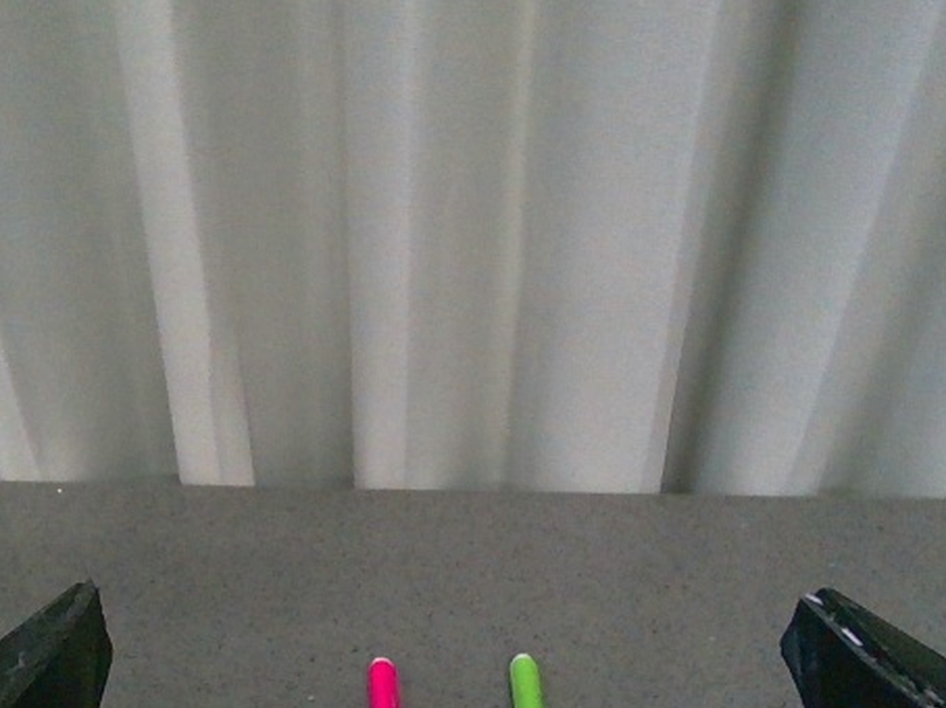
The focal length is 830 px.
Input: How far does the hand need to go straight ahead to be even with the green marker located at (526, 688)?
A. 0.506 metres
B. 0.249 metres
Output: B
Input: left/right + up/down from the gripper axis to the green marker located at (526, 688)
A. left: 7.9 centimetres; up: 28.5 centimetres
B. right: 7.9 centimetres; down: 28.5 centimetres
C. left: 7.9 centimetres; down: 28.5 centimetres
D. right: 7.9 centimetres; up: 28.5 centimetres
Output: B
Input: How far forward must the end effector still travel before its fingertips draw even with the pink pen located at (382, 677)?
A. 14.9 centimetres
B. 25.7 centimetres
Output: B
